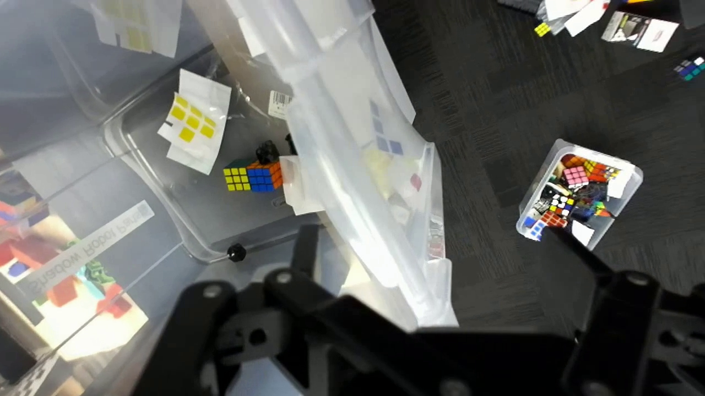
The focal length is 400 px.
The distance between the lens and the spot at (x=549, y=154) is 52.3 in.
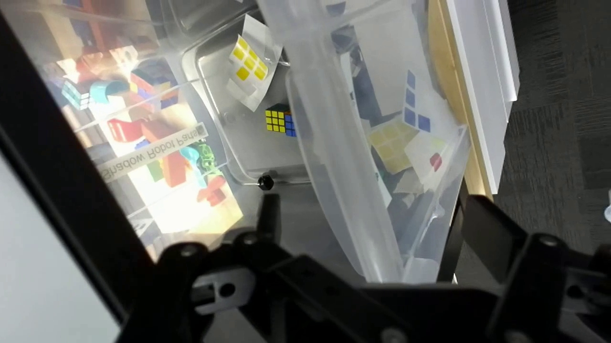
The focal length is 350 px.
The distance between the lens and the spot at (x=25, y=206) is 3.8 in.
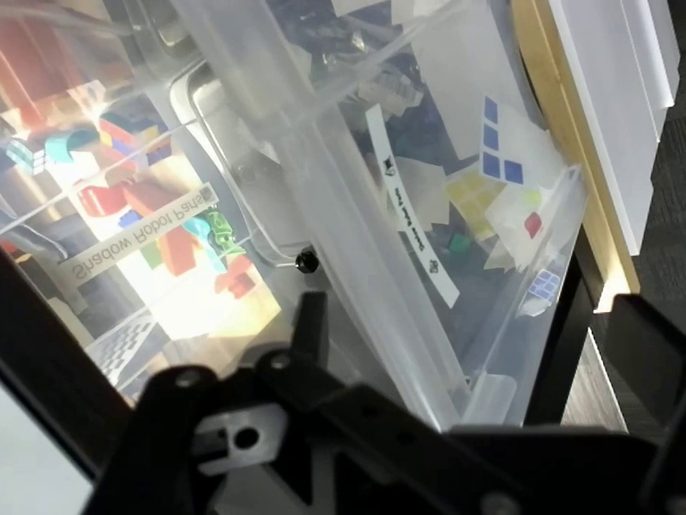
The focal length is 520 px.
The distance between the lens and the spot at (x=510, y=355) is 9.3 in.
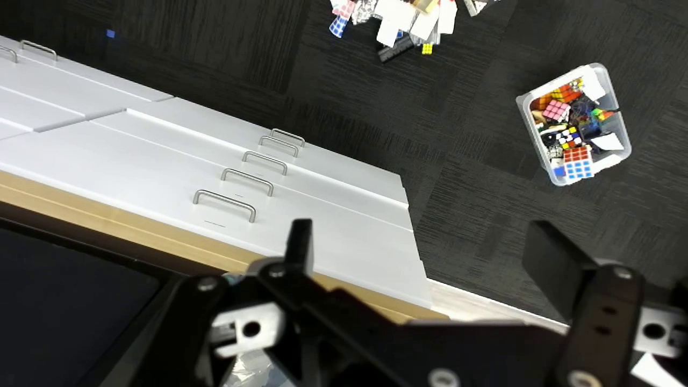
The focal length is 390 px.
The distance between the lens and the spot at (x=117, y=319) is 18.4 in.
